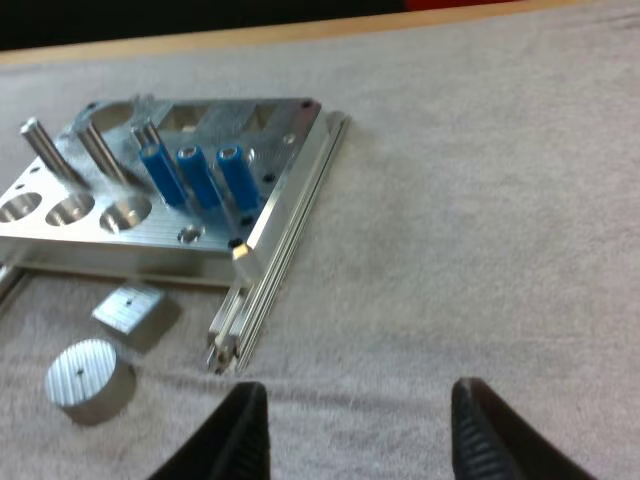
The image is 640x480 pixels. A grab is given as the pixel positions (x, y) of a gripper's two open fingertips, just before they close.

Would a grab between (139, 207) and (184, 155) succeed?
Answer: Yes

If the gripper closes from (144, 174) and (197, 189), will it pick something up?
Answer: No

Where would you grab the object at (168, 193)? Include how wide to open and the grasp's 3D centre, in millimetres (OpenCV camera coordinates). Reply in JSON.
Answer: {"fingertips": [[151, 207], [186, 158]], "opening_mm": 55, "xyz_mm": [-116, -50, 450]}

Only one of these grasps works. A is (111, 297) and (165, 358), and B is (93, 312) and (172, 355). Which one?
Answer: B

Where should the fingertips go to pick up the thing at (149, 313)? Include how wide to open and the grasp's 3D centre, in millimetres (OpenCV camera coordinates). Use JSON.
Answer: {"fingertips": [[91, 313], [180, 346]], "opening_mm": 89, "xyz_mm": [-140, 58, 443]}

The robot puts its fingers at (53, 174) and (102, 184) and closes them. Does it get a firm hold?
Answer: No

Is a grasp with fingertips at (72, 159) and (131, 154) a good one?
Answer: Yes

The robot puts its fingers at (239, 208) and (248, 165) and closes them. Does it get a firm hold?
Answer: Yes

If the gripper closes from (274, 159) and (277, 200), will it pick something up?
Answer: No

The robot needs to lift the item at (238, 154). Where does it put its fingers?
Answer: [[248, 159], [249, 213]]

